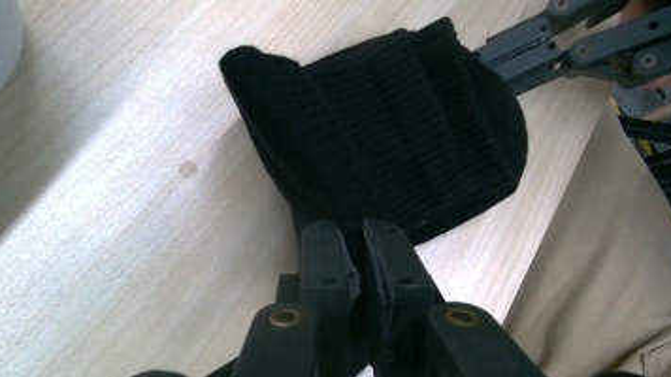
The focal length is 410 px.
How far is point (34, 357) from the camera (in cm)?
12.3
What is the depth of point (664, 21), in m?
0.142
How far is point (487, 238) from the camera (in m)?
0.191
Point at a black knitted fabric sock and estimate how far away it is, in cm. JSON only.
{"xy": [385, 125], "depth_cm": 14.4}
